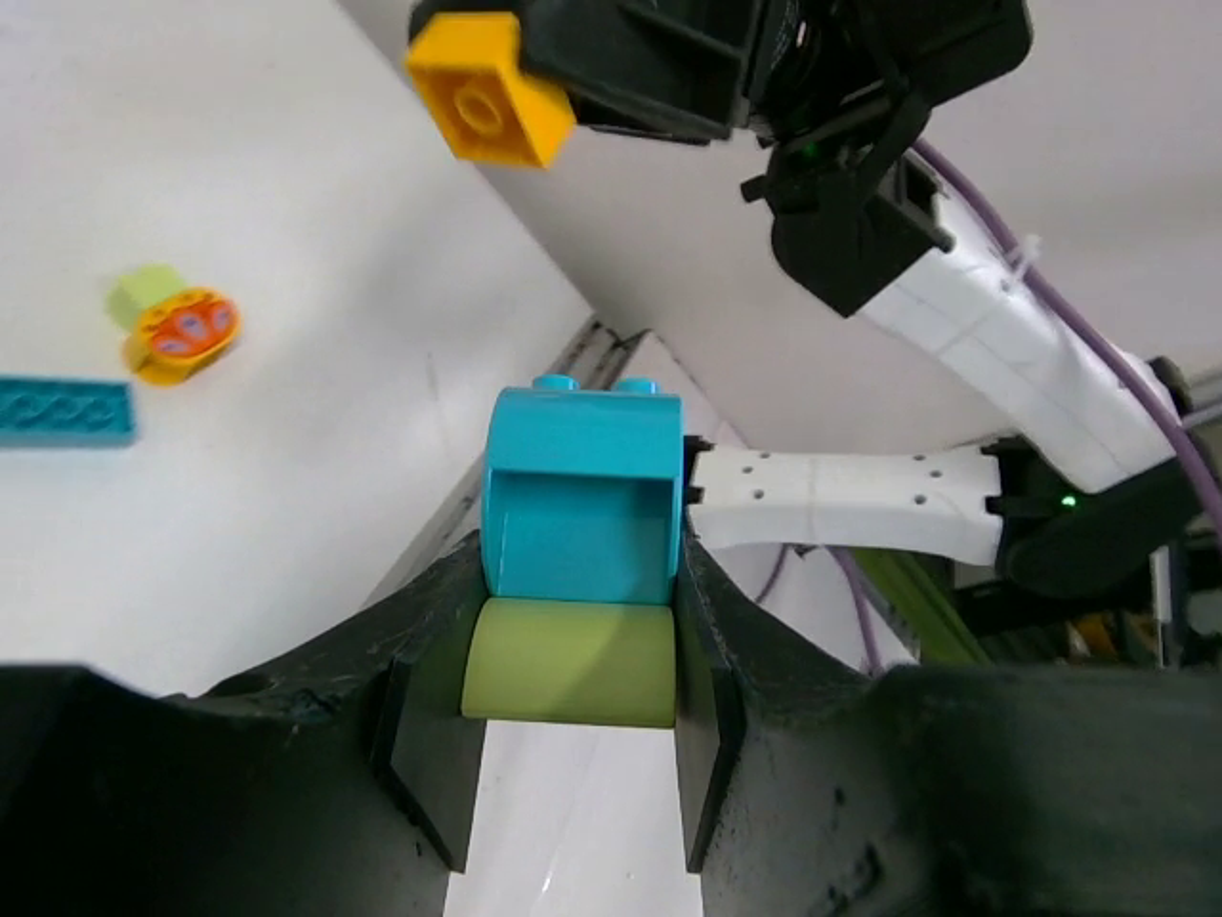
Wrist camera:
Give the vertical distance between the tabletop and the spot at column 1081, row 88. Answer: 43.6 centimeters.
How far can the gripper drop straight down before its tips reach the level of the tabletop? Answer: 35.0 centimeters.
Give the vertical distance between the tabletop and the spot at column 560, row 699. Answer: 36.5 centimeters.
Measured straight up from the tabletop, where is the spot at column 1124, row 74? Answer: 46.0 centimeters.
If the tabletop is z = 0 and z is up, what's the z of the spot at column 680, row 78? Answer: 36.9 centimeters.
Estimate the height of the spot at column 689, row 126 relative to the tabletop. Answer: 36.4 centimeters.
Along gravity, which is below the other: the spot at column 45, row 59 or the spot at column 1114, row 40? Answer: The spot at column 45, row 59.
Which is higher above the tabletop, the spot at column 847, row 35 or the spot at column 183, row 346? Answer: The spot at column 847, row 35.
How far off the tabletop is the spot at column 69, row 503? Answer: 0.0 centimeters.
